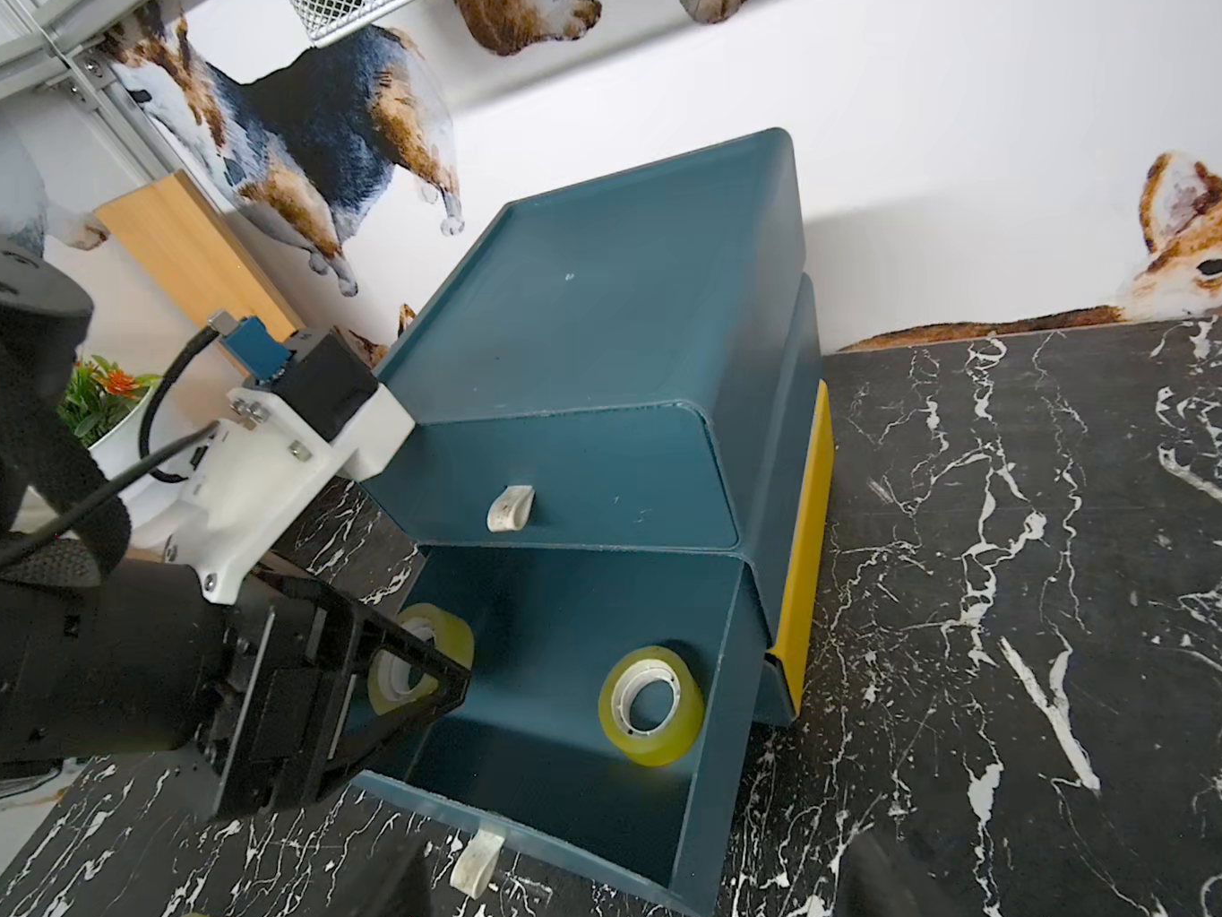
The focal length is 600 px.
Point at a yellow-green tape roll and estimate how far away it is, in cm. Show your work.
Pixel: (650, 664)
Edges: (604, 733), (695, 683)
Size in pixels = √((695 - 604)² + (733 - 683)²) = 104 px
True size ≈ 4.8 cm
Distance = focal length · true size / size in pixels = 600 · 4.8 / 104 = 27.7 cm
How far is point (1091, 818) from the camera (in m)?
0.275
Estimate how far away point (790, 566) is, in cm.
31.4
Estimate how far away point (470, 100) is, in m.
0.523
